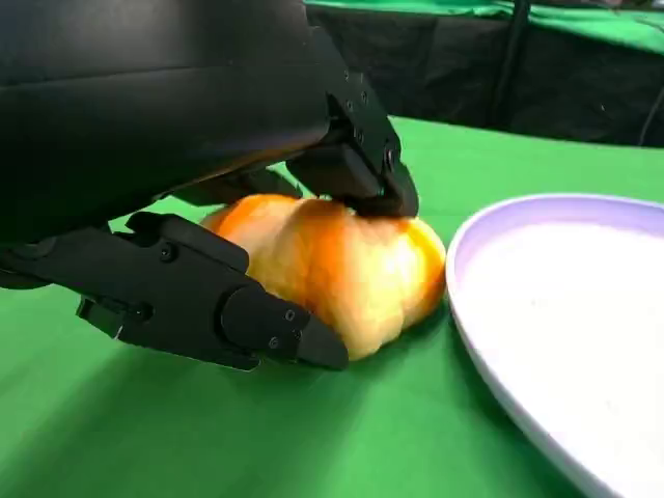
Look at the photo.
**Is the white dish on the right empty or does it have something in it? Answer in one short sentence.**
The part of the white dish that is in view is empty.

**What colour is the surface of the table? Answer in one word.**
Green

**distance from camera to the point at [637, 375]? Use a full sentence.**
From the lens, the point at [637, 375] is about 145 millimetres away.

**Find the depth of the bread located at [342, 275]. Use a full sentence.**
The bread located at [342, 275] has a depth from the camera of 124 millimetres.

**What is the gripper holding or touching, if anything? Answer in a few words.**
A golden-brown bread roll

